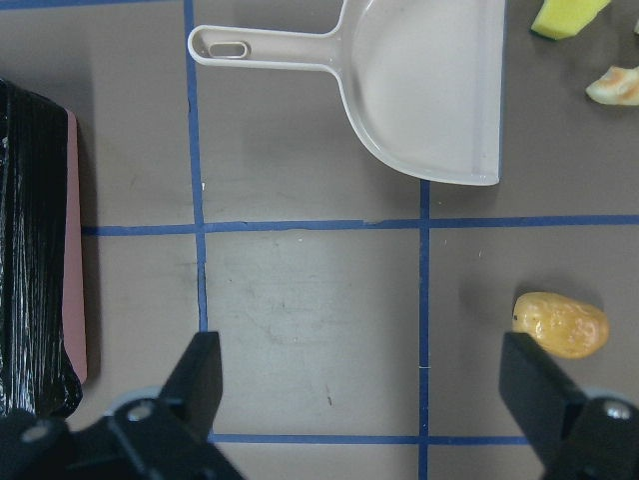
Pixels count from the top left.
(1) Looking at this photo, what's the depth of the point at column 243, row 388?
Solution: 0.494 meters
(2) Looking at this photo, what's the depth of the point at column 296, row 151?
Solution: 0.488 meters
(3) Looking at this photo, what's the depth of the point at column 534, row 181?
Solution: 0.478 meters
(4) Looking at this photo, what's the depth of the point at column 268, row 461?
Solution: 0.495 meters
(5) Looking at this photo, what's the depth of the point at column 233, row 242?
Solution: 0.491 meters
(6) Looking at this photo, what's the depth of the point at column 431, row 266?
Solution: 0.485 meters
